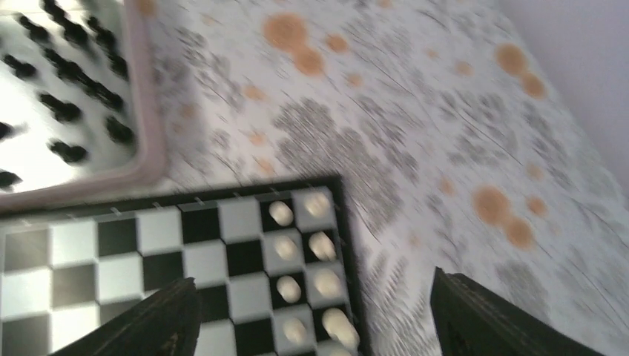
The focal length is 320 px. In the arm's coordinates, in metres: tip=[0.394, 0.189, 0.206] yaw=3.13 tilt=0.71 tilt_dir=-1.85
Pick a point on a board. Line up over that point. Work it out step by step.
Board: pixel (93, 256)
Spot straight below the gripper: (279, 271)
Gap right in the picture ~ -0.144 m
Gap up in the picture ~ 0.012 m
Picture right, in the arm's axes = (cos(yaw), sin(yaw)) = (cos(3.13), sin(3.13)) = (-1.000, 0.012)
Picture up, in the arm's axes = (-sin(yaw), cos(yaw)) = (-0.012, -1.000)
Move = gap right * picture right + gap up * picture up = -0.144 * (-1.000, 0.012) + 0.012 * (-0.012, -1.000) = (0.144, -0.014) m
Target = tip + move = (0.394, 0.189) + (0.144, -0.014) = (0.538, 0.175) m
Length of the move = sqrt(0.144**2 + (-0.014)**2) = 0.145 m
Lined up to begin with (within 0.02 m)? 0.145 >= 0.02, so no
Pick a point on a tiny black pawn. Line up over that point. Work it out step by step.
Tiny black pawn: pixel (10, 178)
Spot straight below the gripper: (279, 271)
Gap right in the picture ~ -0.217 m
Gap up in the picture ~ 0.073 m
Picture right, in the arm's axes = (cos(yaw), sin(yaw)) = (cos(3.13), sin(3.13)) = (-1.000, 0.012)
Picture up, in the arm's axes = (-sin(yaw), cos(yaw)) = (-0.012, -1.000)
Move = gap right * picture right + gap up * picture up = -0.217 * (-1.000, 0.012) + 0.073 * (-0.012, -1.000) = (0.216, -0.076) m
Target = tip + move = (0.394, 0.189) + (0.216, -0.076) = (0.610, 0.113) m
Length of the move = sqrt(0.216**2 + (-0.076)**2) = 0.229 m
Lined up to begin with (within 0.02 m)? 0.229 >= 0.02, so no
